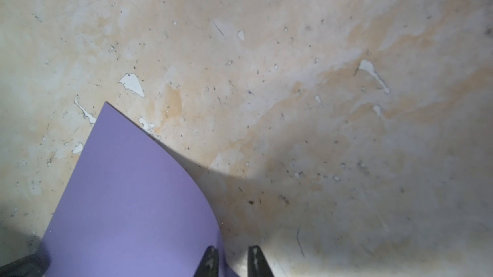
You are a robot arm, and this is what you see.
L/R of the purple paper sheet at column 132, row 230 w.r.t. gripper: left
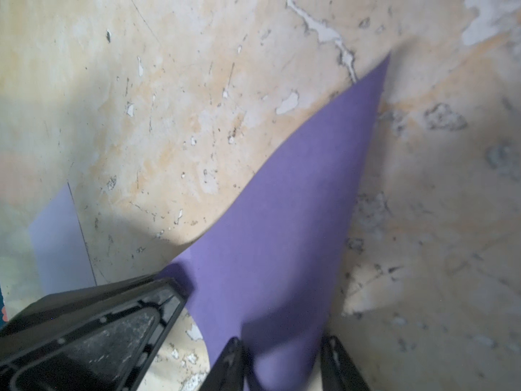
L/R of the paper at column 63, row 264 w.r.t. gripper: left
